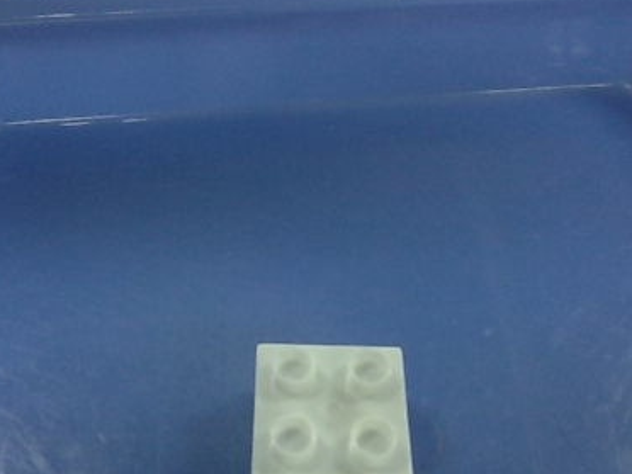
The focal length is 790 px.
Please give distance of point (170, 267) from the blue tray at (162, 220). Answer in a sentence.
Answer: The blue tray at (162, 220) lies at a distance from point (170, 267) of about 1.7 centimeters.
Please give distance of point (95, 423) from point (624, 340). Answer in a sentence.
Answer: Point (624, 340) lies at a distance from point (95, 423) of about 13.3 centimeters.
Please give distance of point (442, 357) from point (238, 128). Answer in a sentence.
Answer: Point (238, 128) lies at a distance from point (442, 357) of about 9.7 centimeters.
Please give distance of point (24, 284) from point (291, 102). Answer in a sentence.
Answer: Point (291, 102) lies at a distance from point (24, 284) of about 10.0 centimeters.
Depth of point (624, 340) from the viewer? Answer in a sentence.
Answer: Looking through the camera, point (624, 340) is about 20.2 centimeters away.
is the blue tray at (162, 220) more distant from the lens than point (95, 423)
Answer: Yes
